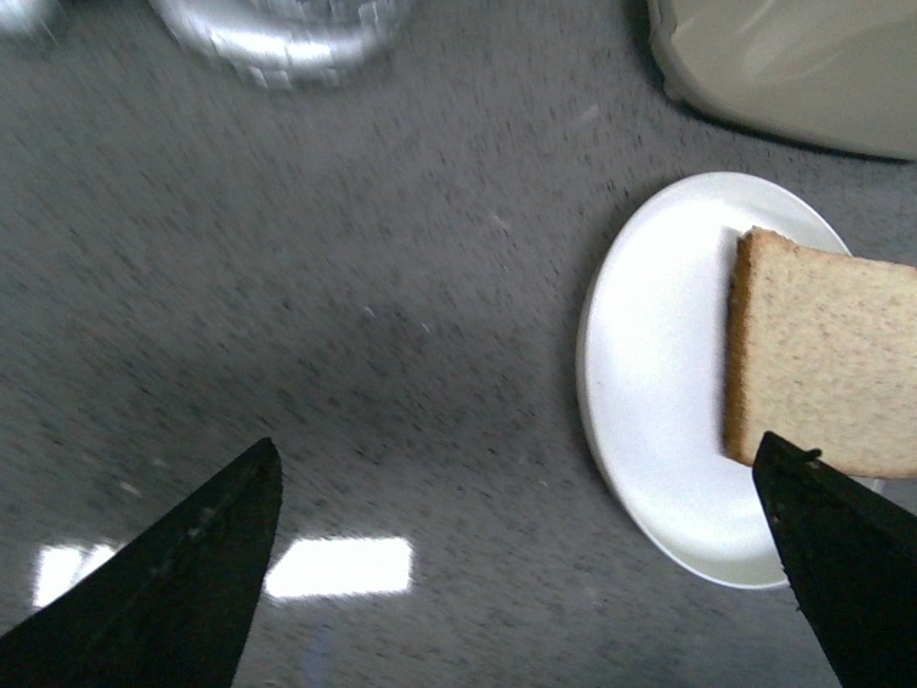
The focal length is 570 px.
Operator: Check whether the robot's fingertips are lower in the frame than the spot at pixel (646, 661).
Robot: No.
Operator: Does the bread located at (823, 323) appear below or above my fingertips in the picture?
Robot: Above.
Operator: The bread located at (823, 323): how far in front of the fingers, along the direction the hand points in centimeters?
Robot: 15.5 cm.
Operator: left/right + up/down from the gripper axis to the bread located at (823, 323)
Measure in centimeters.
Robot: 15.9 cm right; 5.3 cm down.
